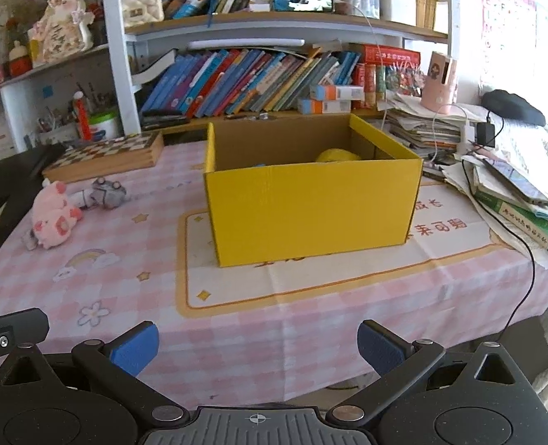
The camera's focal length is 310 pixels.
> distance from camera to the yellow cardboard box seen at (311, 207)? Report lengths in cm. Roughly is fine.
32
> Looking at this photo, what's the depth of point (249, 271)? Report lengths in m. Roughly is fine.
0.34
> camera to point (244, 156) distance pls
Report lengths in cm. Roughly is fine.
49
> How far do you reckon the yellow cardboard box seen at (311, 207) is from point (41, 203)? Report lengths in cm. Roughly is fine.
40
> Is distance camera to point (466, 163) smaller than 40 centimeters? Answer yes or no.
No
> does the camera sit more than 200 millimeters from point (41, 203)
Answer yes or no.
Yes
